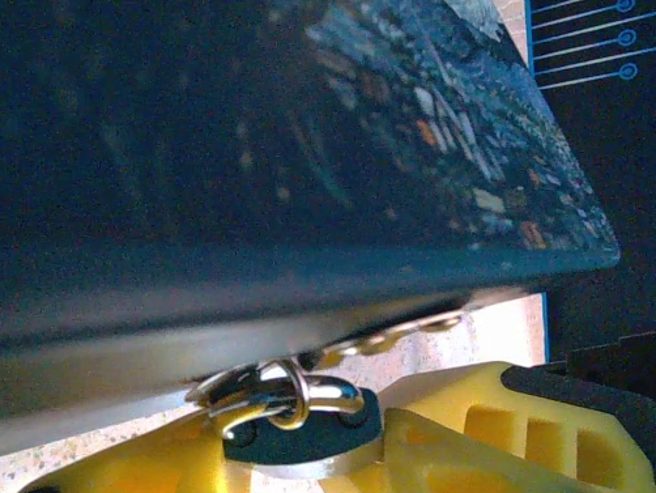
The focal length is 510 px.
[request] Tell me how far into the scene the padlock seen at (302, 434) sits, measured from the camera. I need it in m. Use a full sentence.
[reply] Measured from the camera, the padlock seen at (302, 434) is 0.084 m away.
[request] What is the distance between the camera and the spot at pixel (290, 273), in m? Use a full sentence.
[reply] Along the camera's viewing axis, the spot at pixel (290, 273) is 0.051 m out.
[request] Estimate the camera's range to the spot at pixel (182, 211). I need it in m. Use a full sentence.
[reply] Measured from the camera, the spot at pixel (182, 211) is 0.044 m away.
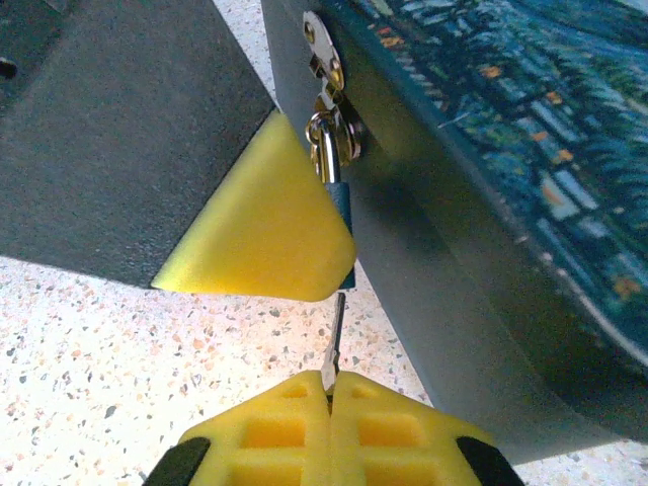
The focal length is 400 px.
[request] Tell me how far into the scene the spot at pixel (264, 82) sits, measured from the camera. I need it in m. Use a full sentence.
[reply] Measured from the camera, the spot at pixel (264, 82) is 0.225 m away.
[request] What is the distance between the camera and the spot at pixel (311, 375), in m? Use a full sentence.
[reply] Along the camera's viewing axis, the spot at pixel (311, 375) is 0.088 m out.
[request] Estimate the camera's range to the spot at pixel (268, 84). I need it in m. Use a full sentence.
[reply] Measured from the camera, the spot at pixel (268, 84) is 0.224 m away.
